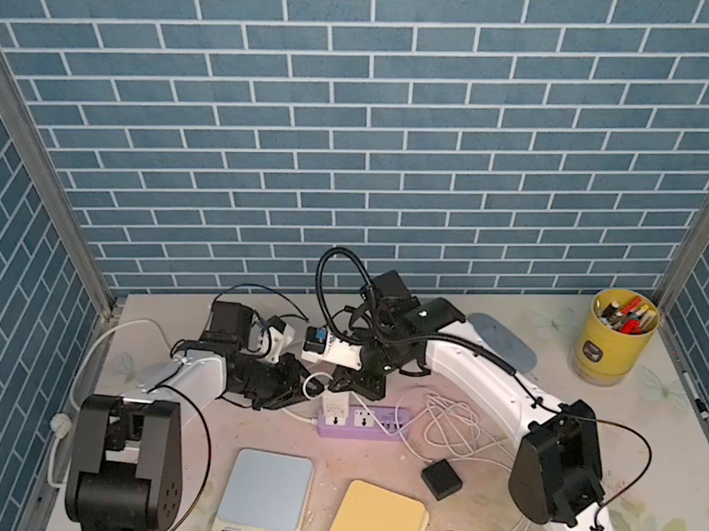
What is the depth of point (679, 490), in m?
0.974
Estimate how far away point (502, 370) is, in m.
0.688
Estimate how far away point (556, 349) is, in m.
1.154
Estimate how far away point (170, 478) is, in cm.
56.5
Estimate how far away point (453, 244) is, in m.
1.161
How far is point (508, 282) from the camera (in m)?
1.244
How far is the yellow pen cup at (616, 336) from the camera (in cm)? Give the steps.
Real size ~ 17.6 cm
Opposite edges: (599, 383), (632, 290)
Size in pixels = sqrt((632 - 599)**2 + (383 - 290)**2) = 99 px
Focal length ~ 590 px
Depth = focal length * real size / size in pixels = 590 * 17.6 / 99 = 104.9 cm
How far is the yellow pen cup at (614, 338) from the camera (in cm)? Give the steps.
Real size ~ 12.5 cm
Opposite edges: (581, 326), (647, 349)
Size in pixels = sqrt((647 - 581)**2 + (349 - 326)**2) = 70 px
Depth = focal length * real size / size in pixels = 590 * 12.5 / 70 = 105.4 cm
